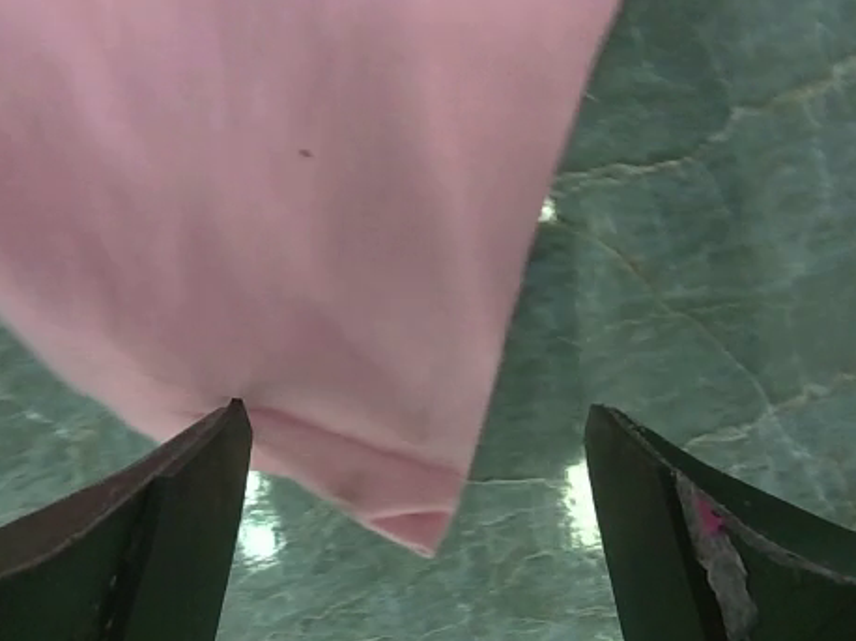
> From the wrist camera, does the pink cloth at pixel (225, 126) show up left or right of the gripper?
Left.
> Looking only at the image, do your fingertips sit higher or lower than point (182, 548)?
Higher.
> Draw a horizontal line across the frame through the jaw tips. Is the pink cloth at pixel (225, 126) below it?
No.
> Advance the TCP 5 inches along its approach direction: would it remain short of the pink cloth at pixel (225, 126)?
No.
